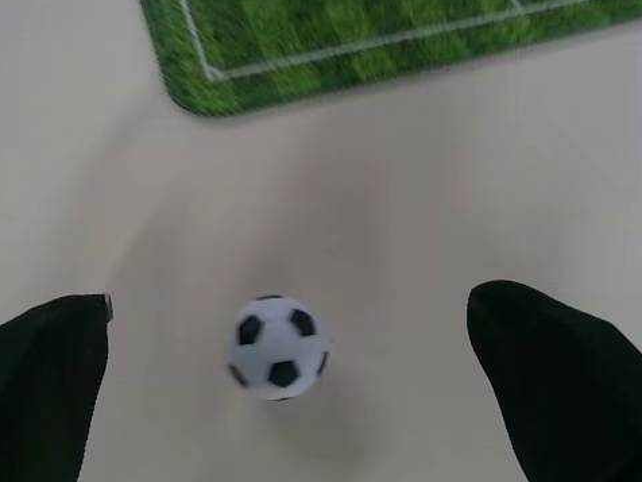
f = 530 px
Operator: In this image, which is closer: the spot at [611, 393] or the ball?
Robot: spot at [611, 393]
Operator: Out of the spot at [308, 266] and the spot at [569, 349], which is closer in?
Robot: spot at [569, 349]
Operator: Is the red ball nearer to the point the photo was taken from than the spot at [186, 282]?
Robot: red ball not visible
